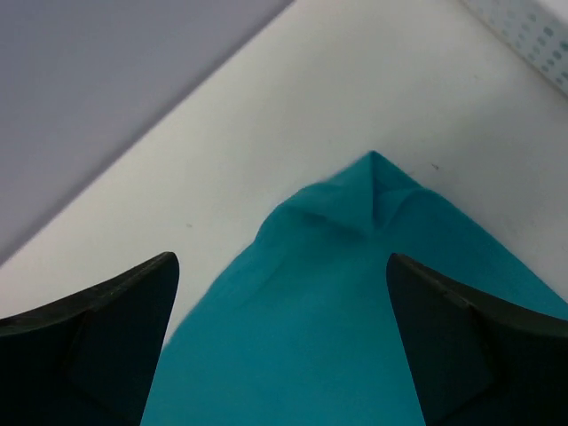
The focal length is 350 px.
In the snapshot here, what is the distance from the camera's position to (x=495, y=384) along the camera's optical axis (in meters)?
0.072

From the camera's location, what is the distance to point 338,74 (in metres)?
0.261

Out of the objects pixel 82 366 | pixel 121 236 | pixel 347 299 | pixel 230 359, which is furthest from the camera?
pixel 121 236

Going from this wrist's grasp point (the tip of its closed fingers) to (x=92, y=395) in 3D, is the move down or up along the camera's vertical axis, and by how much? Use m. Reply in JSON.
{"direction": "down", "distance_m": 0.027}

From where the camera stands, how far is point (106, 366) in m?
0.092

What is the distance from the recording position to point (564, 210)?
219 millimetres

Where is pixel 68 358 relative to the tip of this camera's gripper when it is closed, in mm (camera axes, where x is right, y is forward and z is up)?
(-44, -73, -14)

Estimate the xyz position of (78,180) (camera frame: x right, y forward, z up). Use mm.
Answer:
(-178, 304, 27)

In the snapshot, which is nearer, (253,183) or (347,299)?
(347,299)

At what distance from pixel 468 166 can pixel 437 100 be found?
5.0cm

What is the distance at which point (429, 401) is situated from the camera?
0.105 meters

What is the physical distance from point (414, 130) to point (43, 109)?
247mm

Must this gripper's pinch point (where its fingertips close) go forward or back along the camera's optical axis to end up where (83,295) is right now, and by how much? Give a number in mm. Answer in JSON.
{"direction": "back", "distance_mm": 53}

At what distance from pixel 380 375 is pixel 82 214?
283mm

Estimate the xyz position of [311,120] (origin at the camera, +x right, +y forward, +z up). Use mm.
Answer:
(23, 264, 69)

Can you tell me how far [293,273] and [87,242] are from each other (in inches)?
7.54

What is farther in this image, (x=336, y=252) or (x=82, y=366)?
(x=336, y=252)

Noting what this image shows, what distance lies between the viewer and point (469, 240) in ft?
0.755

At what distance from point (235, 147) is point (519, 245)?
0.695 feet

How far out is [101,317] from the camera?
0.089 meters

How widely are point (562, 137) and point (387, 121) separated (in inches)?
4.30

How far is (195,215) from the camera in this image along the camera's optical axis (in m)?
0.285

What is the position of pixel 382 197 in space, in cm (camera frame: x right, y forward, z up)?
(7.1, 24.7, 1.0)

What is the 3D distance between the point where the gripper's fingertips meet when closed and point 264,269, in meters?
0.119

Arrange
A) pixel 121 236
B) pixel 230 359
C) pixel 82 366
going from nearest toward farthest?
pixel 82 366
pixel 230 359
pixel 121 236

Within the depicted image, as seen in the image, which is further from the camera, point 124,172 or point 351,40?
point 124,172

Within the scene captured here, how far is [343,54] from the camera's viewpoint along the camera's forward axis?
0.855 feet
